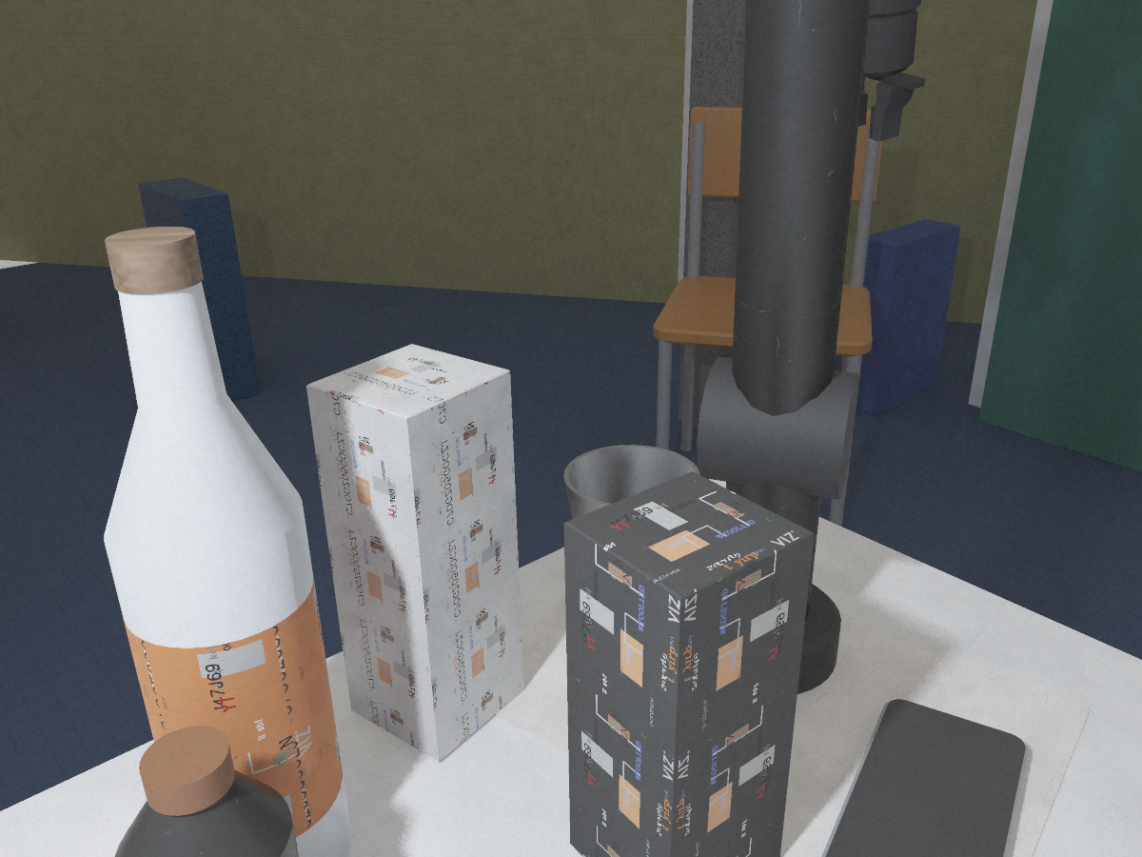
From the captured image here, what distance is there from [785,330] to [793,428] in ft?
0.17

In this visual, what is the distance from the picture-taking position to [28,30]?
12.800 feet

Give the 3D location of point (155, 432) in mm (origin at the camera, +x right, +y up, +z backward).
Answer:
(-153, -2, -356)

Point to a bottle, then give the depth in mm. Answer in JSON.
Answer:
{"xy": [216, 552], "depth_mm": 359}

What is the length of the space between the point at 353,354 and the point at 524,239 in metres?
0.89

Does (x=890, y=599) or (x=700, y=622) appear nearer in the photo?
(x=700, y=622)

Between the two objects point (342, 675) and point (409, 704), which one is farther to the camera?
point (342, 675)

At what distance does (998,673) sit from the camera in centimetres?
57.8

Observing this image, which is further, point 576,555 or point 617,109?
point 617,109

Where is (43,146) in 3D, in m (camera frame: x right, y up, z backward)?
(-2.250, 1.203, -4.105)

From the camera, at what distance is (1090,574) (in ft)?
6.42

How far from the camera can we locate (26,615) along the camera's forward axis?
188.0 centimetres

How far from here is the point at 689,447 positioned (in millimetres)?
2498

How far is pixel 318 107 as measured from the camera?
146.13 inches

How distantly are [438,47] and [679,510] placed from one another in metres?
3.45

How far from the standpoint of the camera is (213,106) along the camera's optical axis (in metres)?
3.82

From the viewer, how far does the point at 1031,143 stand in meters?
2.33

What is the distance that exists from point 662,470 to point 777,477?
16.8cm
